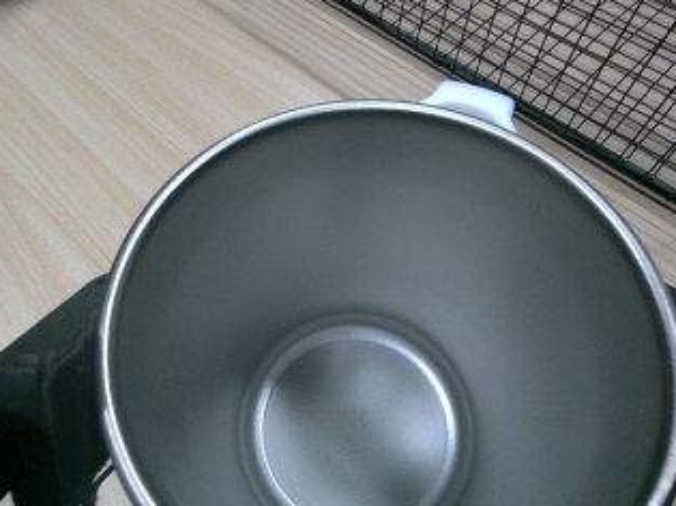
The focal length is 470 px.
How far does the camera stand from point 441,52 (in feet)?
0.819

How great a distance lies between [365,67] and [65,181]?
163 millimetres

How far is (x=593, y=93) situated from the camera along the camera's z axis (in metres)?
0.240

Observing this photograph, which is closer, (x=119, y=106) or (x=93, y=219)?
(x=93, y=219)

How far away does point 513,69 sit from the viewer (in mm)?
248

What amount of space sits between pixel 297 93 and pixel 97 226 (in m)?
0.118

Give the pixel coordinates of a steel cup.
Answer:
(389, 318)

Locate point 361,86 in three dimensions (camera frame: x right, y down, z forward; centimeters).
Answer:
(1.2, -8.8, 24.5)

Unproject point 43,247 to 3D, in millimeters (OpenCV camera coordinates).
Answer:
(-127, -2, 198)

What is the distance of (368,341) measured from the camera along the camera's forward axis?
0.103 metres

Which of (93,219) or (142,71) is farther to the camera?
(142,71)

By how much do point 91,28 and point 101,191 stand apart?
0.127m

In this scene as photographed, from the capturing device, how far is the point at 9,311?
0.183 m

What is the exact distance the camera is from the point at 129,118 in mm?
235

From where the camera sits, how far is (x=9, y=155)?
22.3cm

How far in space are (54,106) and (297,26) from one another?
0.140 meters

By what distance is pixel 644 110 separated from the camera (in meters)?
0.234
